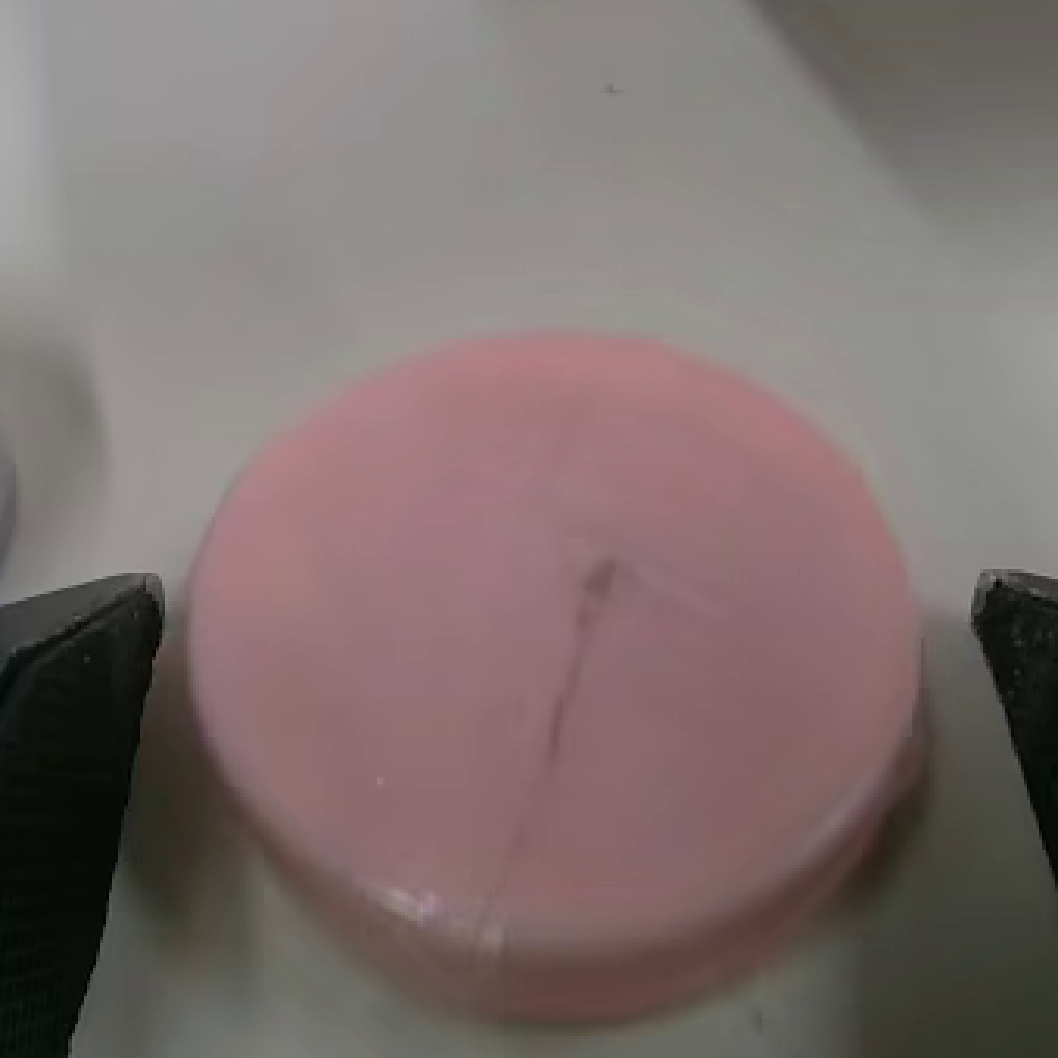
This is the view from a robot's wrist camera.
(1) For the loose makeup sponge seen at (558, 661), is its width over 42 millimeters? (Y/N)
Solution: Y
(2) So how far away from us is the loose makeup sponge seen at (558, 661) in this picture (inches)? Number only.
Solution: 3.5
